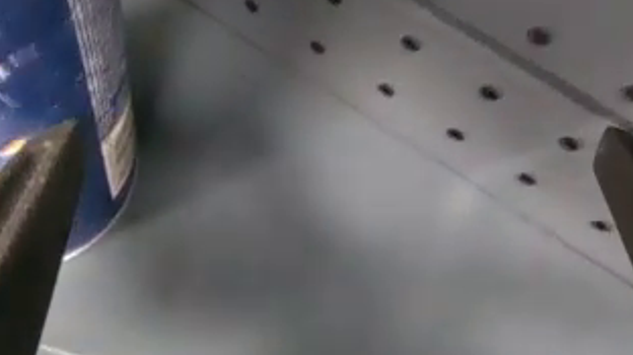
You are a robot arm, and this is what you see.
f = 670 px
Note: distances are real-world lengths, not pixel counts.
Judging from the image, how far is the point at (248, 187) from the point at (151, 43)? approximately 2.5 in
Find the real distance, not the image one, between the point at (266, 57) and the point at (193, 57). approximately 1.0 in
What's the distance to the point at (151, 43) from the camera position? approximately 8.9 in
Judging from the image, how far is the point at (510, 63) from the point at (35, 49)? approximately 4.4 in
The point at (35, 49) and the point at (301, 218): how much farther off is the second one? approximately 3.4 in
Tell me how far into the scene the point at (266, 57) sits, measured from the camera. approximately 8.9 in
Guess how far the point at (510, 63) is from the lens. approximately 6.7 in
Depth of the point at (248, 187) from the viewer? approximately 8.2 in
